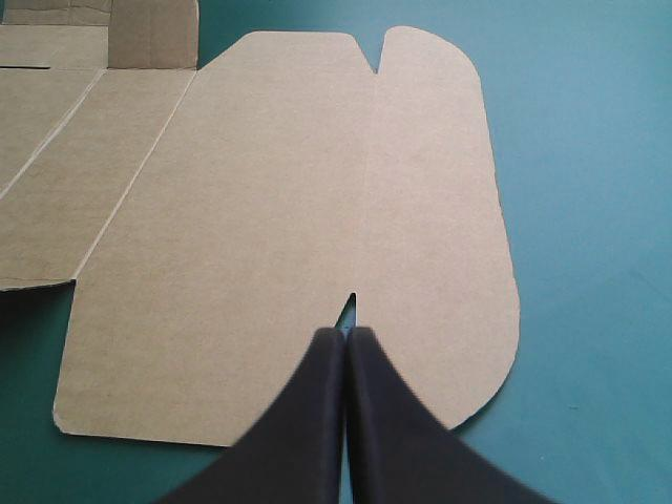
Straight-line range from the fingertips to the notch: 0.19m.
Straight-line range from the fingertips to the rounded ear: 0.25m.
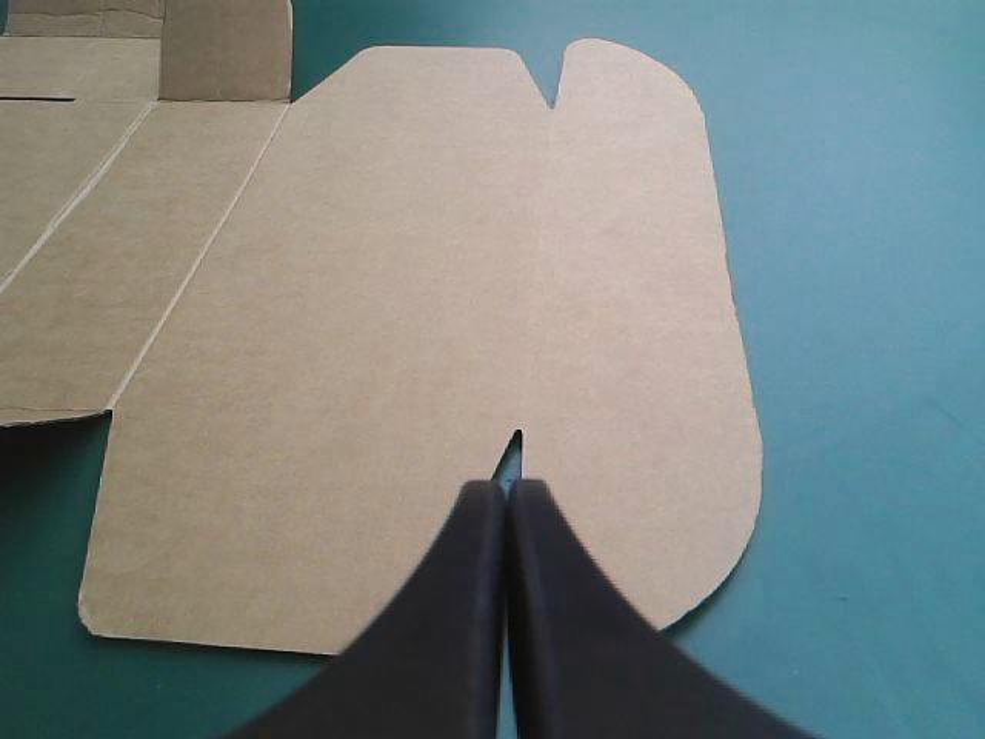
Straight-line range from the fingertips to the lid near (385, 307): 0.24m.
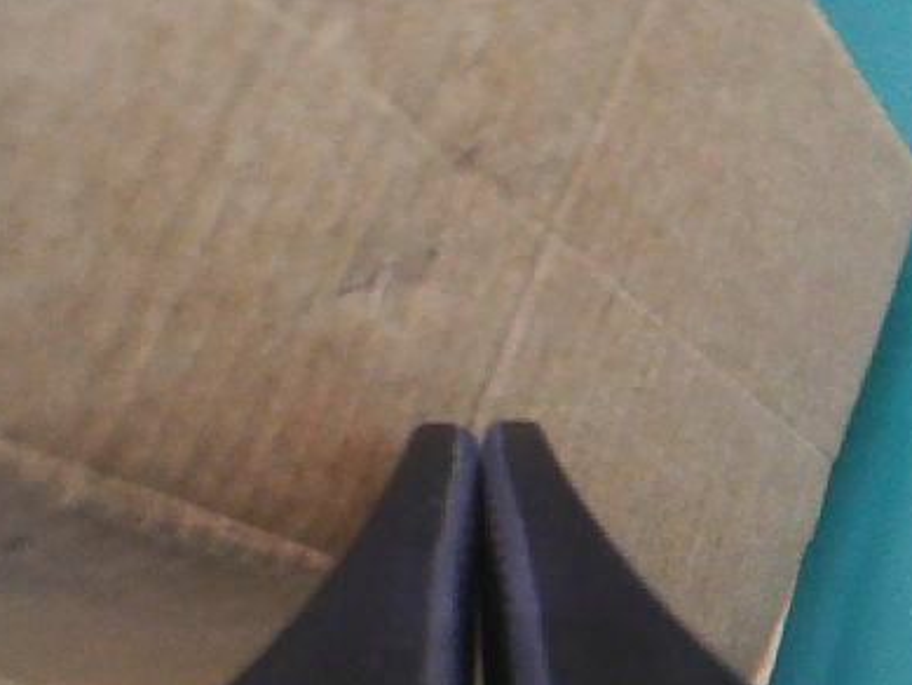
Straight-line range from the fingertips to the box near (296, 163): 0.04m.
